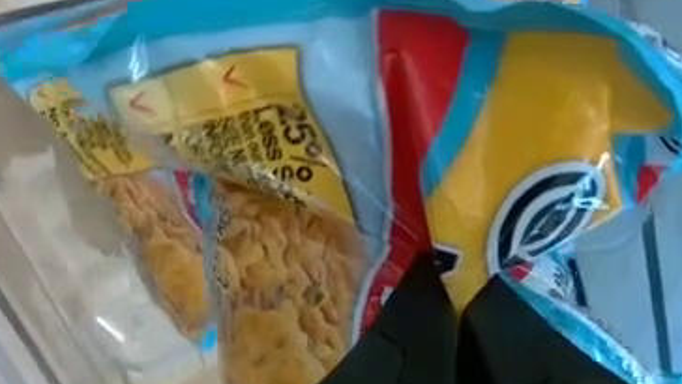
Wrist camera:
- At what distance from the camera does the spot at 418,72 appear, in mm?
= 92
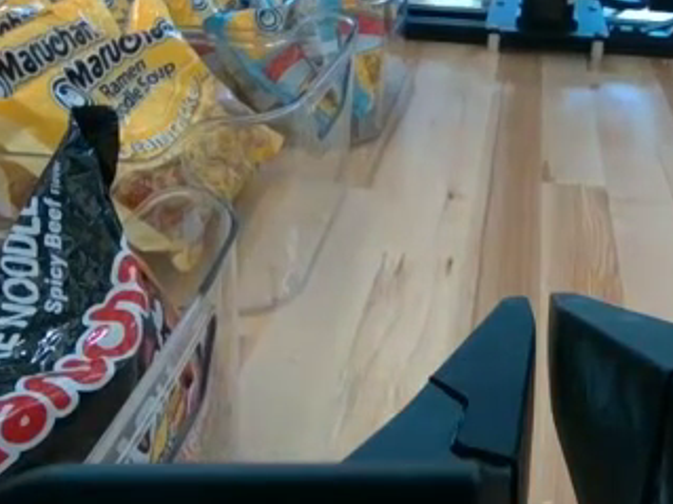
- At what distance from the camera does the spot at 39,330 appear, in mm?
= 174
